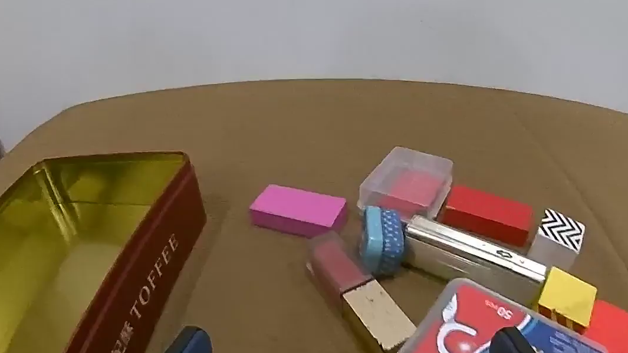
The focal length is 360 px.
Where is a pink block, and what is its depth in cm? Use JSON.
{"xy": [289, 210], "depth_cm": 20.5}
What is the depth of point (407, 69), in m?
0.46
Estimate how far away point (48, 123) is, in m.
0.42
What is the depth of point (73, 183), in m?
0.22
